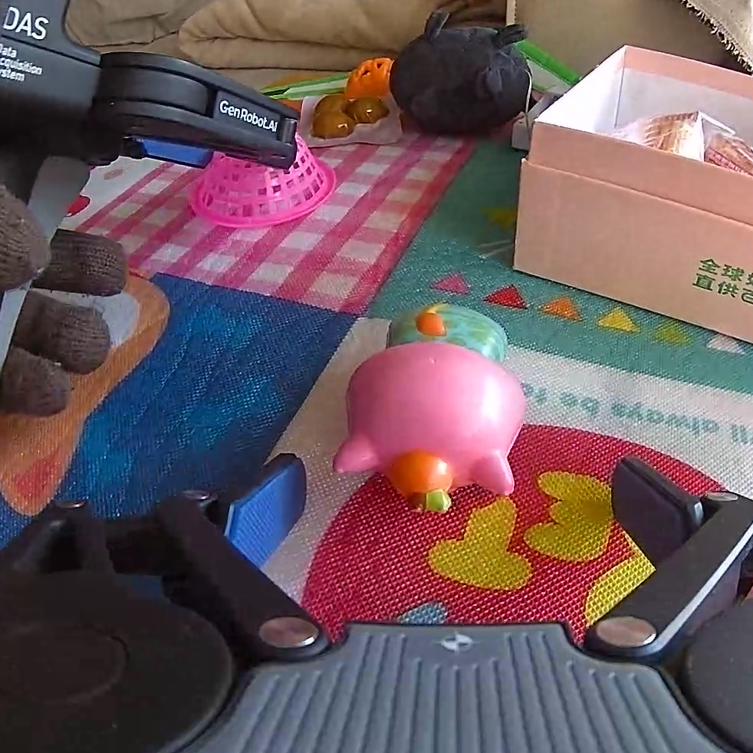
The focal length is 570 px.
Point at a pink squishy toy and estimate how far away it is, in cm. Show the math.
Pixel: (432, 406)
Edge pixels: (346, 391), (521, 423)
Size in pixels = sqrt((521 - 346)^2 + (423 - 391)^2) = 178 px
Physical size: about 4.6 cm
Depth = focal length * physical size / size in pixels = 570 * 4.6 / 178 = 14.7 cm
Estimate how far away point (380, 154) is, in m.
0.343
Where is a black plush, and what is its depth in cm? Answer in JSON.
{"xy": [462, 80], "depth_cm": 32.6}
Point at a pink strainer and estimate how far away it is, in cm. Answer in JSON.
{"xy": [232, 194], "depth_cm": 26.2}
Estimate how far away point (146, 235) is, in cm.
26.8
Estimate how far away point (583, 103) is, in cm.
27.0
